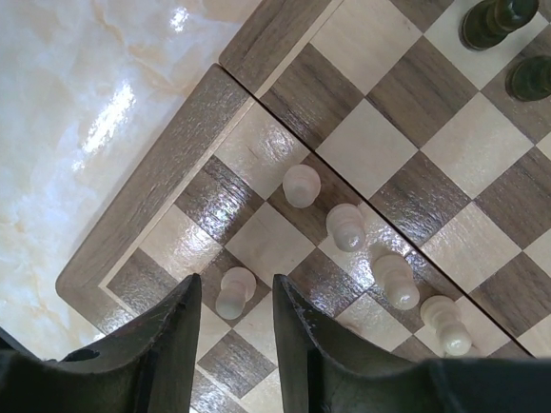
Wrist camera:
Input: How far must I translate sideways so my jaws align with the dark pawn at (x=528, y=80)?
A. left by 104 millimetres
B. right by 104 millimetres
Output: B. right by 104 millimetres
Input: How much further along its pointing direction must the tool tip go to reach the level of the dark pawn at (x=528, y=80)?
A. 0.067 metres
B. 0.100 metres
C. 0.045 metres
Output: C. 0.045 metres
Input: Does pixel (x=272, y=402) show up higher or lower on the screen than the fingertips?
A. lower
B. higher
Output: A. lower
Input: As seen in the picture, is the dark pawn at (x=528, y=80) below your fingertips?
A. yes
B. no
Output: B. no
